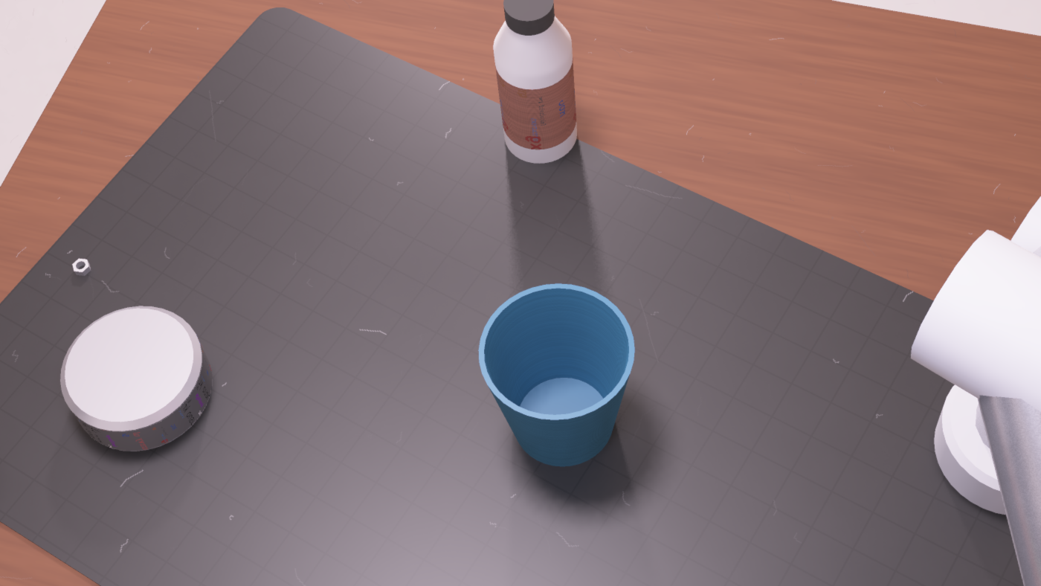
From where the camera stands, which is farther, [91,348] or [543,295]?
[91,348]

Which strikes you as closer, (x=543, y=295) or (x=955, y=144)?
(x=543, y=295)

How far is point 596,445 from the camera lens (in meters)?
0.882

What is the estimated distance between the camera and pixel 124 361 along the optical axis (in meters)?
0.913

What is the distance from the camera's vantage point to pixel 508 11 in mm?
913

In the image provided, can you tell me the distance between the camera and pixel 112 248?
1.000 metres

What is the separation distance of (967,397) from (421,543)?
1.046 feet

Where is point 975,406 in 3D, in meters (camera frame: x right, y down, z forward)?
(0.255, 0.063, 0.860)

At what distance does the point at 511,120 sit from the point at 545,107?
0.099ft

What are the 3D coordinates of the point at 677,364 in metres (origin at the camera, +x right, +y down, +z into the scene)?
(0.095, 0.043, 0.927)

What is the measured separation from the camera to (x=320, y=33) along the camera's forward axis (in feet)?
3.561

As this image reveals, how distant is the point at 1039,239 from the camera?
27.62 inches

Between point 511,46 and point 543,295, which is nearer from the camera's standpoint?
point 543,295

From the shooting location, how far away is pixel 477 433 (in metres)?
0.912

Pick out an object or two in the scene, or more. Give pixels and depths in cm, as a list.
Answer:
- cup (558,369): 91.7 cm
- nut (79,264): 99.3 cm

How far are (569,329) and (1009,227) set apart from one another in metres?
0.295

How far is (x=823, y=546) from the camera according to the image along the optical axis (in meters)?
0.860

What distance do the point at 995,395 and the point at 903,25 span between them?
49.2 centimetres
